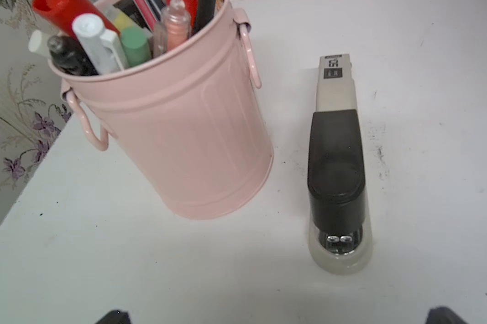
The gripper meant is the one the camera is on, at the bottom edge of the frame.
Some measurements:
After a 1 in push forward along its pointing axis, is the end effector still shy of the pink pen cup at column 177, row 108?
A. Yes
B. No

A

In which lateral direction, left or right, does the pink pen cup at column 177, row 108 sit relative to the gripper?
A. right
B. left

B

